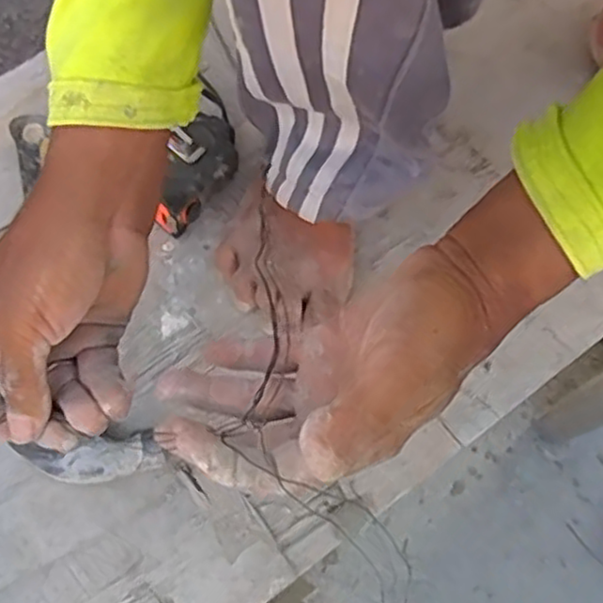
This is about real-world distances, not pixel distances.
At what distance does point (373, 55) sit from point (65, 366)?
7.75 inches

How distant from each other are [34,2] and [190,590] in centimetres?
69.3

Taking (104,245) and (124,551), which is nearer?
(104,245)

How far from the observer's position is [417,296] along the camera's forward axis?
26.4 centimetres

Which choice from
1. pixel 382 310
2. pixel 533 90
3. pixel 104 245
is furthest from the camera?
pixel 533 90

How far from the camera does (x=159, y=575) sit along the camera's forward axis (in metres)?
0.403

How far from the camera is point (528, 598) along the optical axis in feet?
7.066

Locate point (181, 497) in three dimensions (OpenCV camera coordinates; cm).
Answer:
(-7.6, 12.3, 42.3)

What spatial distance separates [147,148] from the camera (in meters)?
0.313

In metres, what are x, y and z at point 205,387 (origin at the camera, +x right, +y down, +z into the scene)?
(-0.046, 0.040, 0.318)

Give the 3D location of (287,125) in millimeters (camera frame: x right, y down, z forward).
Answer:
(-11, -115, 461)

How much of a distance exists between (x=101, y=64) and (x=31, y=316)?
4.35 inches

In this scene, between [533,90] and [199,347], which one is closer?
[199,347]

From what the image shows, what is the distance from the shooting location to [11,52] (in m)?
0.819

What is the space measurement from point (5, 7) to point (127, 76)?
23.13 inches

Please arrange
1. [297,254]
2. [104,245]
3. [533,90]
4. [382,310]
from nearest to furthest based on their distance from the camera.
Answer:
[382,310]
[104,245]
[297,254]
[533,90]

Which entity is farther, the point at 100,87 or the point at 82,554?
the point at 82,554

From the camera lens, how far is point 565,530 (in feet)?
7.292

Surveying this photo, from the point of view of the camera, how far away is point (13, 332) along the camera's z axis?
28.1 cm

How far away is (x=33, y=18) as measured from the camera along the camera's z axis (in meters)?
0.803

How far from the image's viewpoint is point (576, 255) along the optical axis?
0.889 ft

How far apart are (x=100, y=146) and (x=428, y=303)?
6.05 inches

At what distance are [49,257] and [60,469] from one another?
0.174 meters
